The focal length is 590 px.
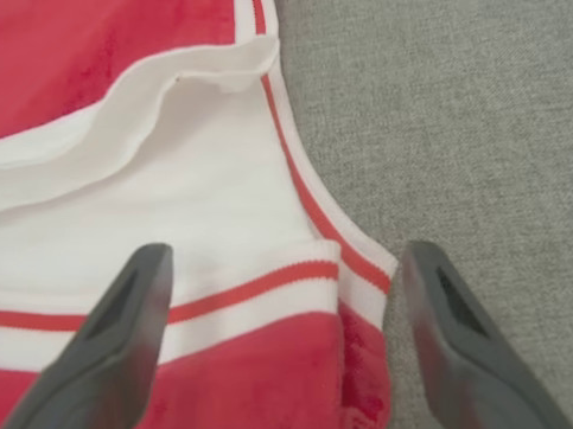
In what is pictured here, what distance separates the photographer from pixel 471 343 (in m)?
0.08

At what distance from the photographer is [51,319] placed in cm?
12.8

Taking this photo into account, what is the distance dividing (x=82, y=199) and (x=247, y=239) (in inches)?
1.84

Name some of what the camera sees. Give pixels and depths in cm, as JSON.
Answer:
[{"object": "white sleeve", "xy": [82, 211], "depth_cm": 14.6}]

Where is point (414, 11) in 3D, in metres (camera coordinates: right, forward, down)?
(0.039, 0.172, -0.061)

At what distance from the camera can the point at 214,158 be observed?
0.487ft

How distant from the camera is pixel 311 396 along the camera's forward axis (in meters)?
0.11

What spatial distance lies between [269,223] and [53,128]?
68 mm

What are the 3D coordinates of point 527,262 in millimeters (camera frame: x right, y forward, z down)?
(51, 122, 10)

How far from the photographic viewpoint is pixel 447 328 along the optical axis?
86mm

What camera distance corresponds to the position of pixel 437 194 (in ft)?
0.44

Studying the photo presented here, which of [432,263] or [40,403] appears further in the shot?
[432,263]

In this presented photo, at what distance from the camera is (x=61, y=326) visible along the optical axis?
12.6 cm

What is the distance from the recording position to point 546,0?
0.537 ft

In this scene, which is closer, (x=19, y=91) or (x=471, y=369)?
(x=471, y=369)

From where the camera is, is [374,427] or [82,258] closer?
[374,427]

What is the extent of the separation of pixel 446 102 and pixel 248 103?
2.07 inches

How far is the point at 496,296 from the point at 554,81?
2.48 inches
